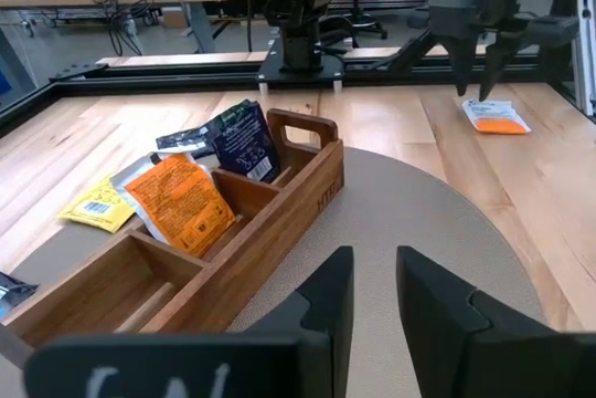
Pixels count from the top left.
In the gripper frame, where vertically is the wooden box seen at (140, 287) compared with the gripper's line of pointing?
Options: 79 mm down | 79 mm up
79 mm down
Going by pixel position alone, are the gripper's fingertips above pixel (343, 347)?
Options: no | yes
yes
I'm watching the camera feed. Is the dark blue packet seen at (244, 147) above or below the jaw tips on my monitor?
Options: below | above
above
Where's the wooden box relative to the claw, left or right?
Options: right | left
left
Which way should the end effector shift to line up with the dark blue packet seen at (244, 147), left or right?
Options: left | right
left
